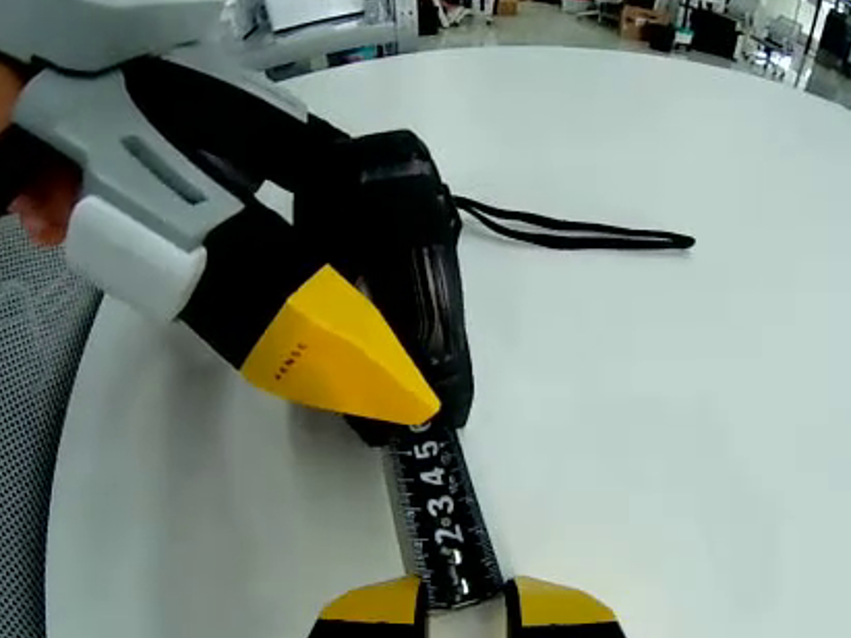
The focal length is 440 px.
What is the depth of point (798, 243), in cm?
22.1
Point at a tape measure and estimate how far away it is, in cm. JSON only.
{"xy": [437, 514], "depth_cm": 12.1}
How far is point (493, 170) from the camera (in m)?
0.25
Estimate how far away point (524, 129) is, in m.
0.28
